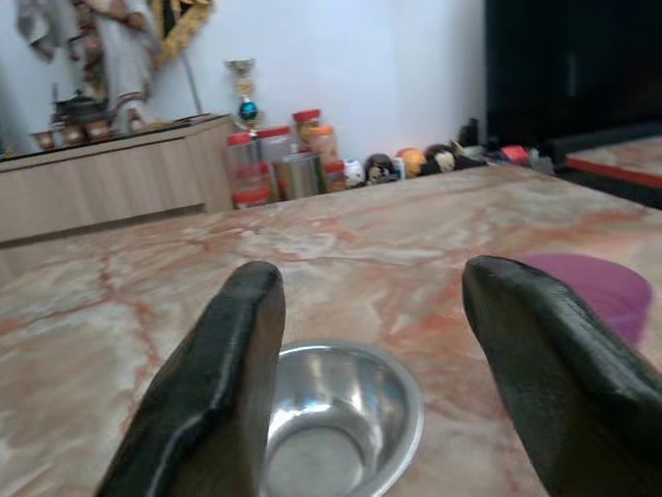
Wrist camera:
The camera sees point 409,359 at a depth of 30.4 cm.
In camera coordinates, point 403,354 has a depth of 31.1 cm.
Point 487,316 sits 9.2 cm from the camera.
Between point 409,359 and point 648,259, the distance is 26.2 cm.
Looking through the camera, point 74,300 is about 52.7 cm away.
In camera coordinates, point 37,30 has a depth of 107.8 cm.
